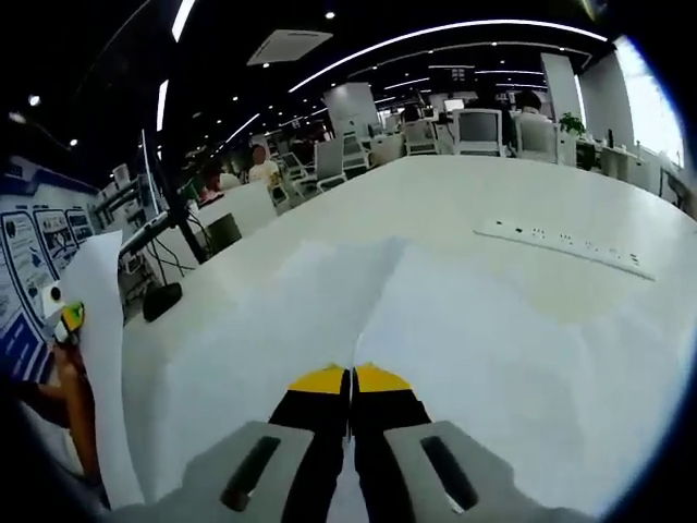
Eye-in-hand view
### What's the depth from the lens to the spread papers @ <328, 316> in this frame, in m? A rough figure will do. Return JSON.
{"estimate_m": 0.2}

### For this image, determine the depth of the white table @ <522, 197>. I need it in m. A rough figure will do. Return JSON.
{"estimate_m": 0.3}

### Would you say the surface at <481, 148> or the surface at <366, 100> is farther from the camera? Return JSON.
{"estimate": "surface at <366, 100>"}

